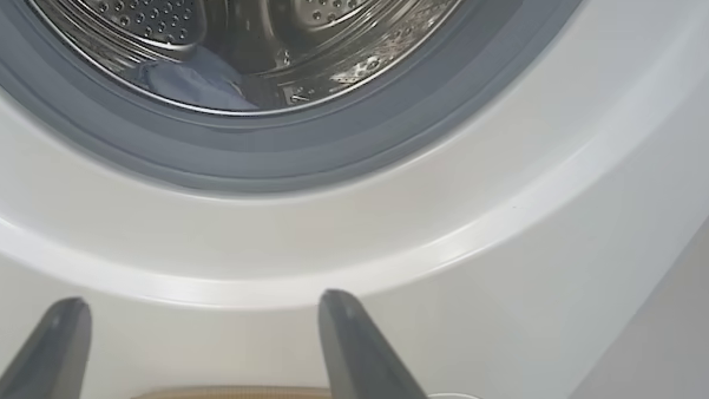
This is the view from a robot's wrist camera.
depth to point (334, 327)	10 centimeters
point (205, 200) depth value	34 centimeters
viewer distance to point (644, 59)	35 centimeters
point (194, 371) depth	39 centimeters
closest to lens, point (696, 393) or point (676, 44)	point (676, 44)
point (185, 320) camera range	36 centimeters
